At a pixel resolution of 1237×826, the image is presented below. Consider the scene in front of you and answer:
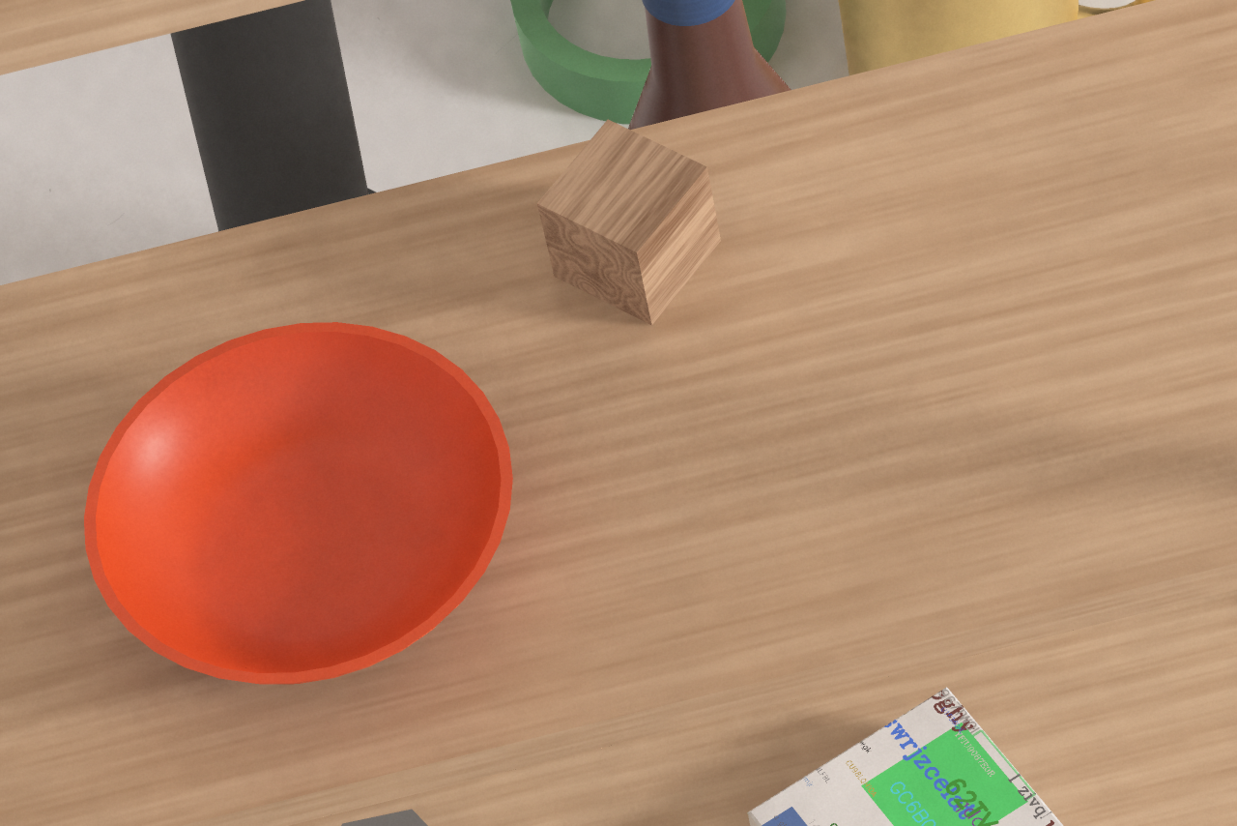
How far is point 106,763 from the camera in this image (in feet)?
3.928

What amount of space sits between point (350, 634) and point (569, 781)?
330 mm

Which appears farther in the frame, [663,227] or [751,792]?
[751,792]

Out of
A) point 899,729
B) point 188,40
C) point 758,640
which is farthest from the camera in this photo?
point 899,729

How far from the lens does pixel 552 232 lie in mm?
1248

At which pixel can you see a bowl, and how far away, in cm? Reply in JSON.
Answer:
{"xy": [298, 503], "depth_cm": 123.0}

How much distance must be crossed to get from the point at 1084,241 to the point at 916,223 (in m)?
0.044

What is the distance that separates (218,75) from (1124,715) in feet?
1.188

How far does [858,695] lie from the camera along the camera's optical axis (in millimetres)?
1529

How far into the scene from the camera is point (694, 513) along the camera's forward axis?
1.217 meters

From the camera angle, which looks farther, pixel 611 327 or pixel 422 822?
pixel 422 822

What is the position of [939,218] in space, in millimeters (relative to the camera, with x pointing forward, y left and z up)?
(1261, -84, 51)

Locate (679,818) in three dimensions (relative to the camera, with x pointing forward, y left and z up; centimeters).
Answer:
(151.2, -1.9, -12.7)

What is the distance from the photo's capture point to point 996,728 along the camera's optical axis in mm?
1515

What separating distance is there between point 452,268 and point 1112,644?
343mm

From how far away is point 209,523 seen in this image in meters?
1.230

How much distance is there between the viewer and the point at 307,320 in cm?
126.9

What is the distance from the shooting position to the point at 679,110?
1466 mm
